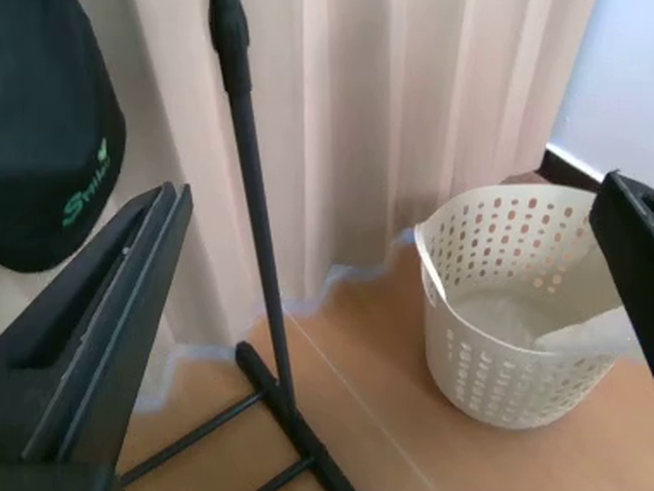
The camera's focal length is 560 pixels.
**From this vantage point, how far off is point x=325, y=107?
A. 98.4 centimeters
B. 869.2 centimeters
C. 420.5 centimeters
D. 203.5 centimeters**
A. 98.4 centimeters

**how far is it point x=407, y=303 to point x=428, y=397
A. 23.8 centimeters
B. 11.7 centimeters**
A. 23.8 centimeters

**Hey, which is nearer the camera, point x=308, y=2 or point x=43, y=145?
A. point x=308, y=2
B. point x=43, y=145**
B. point x=43, y=145

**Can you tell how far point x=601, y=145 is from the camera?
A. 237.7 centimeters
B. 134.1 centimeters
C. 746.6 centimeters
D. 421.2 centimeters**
B. 134.1 centimeters

